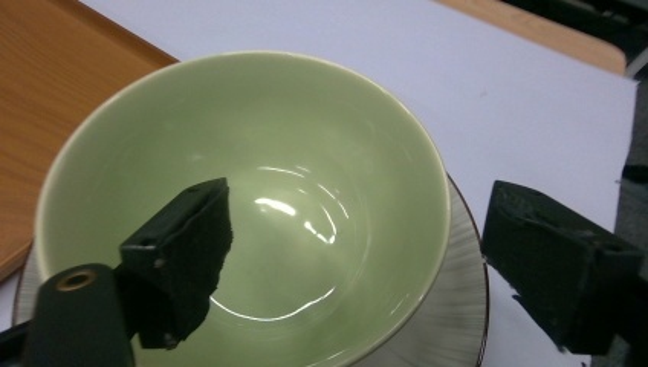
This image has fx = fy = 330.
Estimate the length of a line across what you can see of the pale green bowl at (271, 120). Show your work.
True size ≈ 12.1 cm
Opposite edges: (38, 209), (448, 209)
Apparent size = 448 − 38 = 410 px
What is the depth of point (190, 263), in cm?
7.3
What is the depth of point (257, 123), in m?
0.15
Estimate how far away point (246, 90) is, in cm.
14.3
